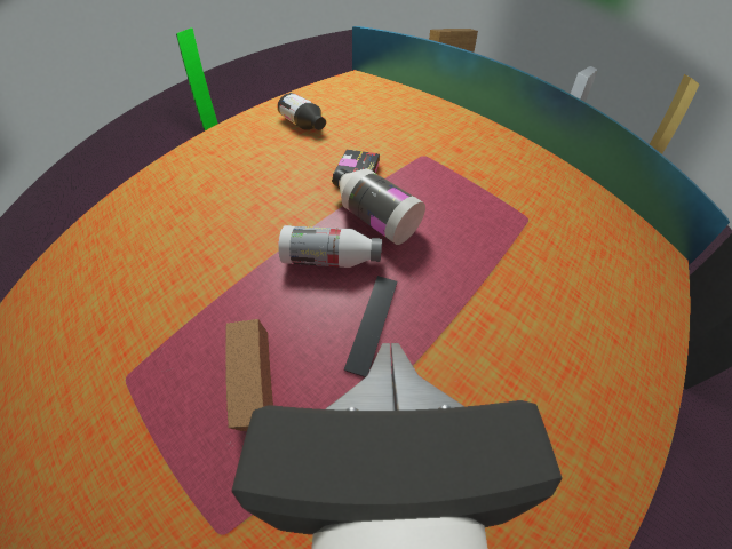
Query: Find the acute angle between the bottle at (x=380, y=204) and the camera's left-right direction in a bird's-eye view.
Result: ~45°
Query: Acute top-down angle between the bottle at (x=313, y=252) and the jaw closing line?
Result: ~3°
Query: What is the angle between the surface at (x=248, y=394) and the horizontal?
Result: ~0°
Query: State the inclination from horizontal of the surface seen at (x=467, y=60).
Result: ~89°
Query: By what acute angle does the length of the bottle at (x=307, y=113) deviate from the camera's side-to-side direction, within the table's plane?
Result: ~51°
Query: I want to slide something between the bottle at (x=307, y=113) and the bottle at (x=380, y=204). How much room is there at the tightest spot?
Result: ~0.193 meters
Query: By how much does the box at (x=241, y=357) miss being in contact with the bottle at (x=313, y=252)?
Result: ~0.092 meters
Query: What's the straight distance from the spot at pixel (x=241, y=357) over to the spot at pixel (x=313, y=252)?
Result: ~0.154 meters
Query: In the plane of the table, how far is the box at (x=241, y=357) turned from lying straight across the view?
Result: ~79°
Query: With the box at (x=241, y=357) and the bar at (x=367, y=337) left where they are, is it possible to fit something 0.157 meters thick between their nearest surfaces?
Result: No
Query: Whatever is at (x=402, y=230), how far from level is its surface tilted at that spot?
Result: ~89°
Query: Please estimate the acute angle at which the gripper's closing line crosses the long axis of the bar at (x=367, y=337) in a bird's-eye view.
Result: ~73°
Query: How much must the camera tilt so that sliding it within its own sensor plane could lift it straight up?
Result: ~56°
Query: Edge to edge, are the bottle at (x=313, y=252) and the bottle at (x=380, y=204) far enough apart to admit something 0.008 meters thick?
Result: Yes
